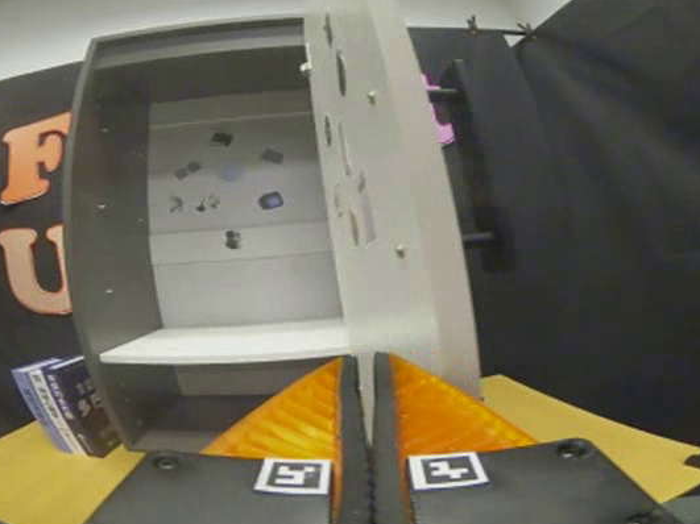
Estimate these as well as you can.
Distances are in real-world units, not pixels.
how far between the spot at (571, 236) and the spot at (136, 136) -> 122.3cm
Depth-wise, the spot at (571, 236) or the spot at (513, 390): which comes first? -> the spot at (513, 390)
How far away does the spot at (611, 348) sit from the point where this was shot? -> 111.3cm
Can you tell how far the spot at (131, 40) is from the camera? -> 62.0cm
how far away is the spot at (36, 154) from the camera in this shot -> 98.8cm
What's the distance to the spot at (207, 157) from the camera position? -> 87.3cm
